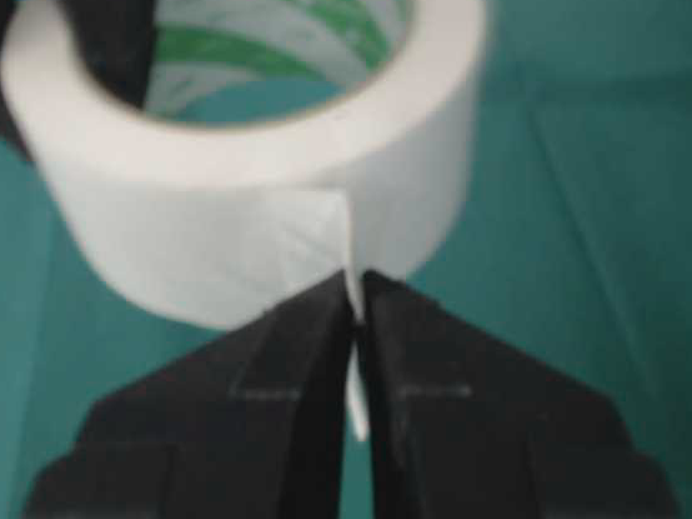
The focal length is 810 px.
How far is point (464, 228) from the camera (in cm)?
36.3
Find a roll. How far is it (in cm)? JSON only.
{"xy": [206, 223], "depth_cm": 13.7}
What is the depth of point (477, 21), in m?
0.152
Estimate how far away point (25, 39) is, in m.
0.149
